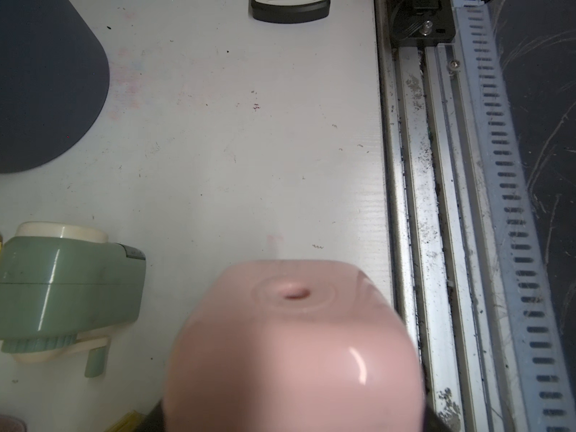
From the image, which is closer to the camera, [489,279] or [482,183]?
[489,279]

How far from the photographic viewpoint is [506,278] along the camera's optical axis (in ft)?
0.69

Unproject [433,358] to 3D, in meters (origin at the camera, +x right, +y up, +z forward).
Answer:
(0.123, -0.112, 0.199)

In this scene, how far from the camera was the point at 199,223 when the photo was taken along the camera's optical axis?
23.5cm

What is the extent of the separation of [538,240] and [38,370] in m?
0.46

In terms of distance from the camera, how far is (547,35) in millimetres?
265

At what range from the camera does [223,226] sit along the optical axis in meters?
0.23

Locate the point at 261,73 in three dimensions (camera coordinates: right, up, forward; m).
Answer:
(-0.030, 0.151, 0.274)

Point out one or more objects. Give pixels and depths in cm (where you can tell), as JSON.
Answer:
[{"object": "pink sharpener", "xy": [294, 347]}, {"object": "green sharpener", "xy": [57, 288], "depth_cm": 14.8}]

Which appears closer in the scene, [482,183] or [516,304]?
[516,304]

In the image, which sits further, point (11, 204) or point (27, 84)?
point (11, 204)

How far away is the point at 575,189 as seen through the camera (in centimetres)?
22.3

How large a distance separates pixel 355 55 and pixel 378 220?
184 millimetres

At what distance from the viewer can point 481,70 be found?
26.0 cm

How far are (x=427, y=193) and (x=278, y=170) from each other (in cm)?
14.9

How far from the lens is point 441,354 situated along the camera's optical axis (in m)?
0.20

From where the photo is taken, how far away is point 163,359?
208 millimetres

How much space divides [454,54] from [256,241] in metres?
0.29
